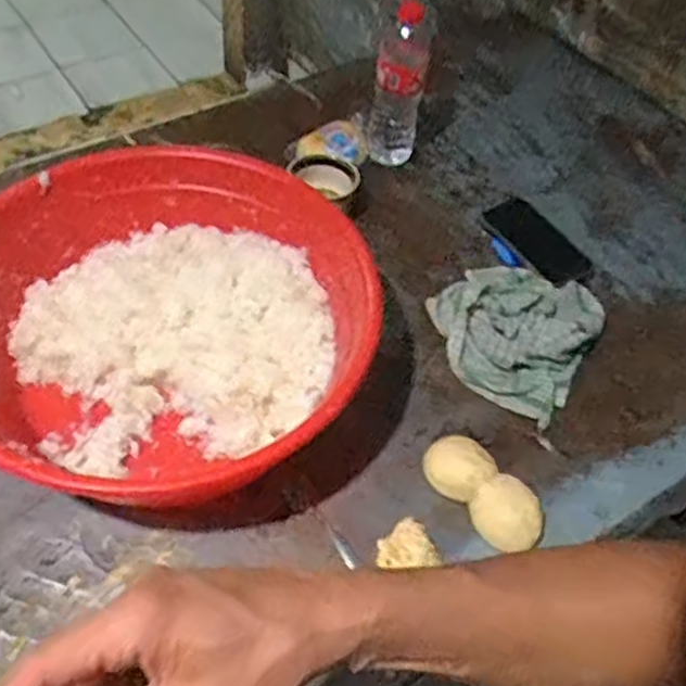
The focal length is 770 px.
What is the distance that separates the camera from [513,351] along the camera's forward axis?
33.88 inches

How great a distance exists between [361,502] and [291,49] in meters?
2.20

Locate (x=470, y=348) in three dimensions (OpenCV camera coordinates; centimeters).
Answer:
(14.3, 0.7, 86.3)

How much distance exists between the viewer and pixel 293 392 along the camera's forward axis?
798 millimetres

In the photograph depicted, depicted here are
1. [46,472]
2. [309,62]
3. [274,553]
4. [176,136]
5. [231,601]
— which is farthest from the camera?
[309,62]

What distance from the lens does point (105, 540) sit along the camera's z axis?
0.72 metres

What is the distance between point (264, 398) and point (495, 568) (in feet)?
1.42

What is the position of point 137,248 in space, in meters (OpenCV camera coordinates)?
(-0.239, -0.110, 0.881)

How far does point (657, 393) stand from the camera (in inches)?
34.27

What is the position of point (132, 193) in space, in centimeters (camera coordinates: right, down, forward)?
(-24.3, -17.3, 87.7)

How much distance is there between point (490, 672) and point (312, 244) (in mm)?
551

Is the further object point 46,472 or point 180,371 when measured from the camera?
point 180,371

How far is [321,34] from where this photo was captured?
8.114 ft

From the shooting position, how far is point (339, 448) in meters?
0.80

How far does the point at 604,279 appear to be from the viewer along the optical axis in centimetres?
105.2

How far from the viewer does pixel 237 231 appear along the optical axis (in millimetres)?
888

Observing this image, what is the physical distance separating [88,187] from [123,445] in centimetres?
30.1

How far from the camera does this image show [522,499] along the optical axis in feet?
2.49

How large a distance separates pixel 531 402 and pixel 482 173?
0.45 metres

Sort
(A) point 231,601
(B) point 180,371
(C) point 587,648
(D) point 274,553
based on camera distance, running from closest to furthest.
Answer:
(A) point 231,601
(C) point 587,648
(D) point 274,553
(B) point 180,371

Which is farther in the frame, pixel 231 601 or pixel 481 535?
pixel 481 535

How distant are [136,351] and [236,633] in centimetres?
53.3

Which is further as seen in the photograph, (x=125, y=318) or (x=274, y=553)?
(x=125, y=318)
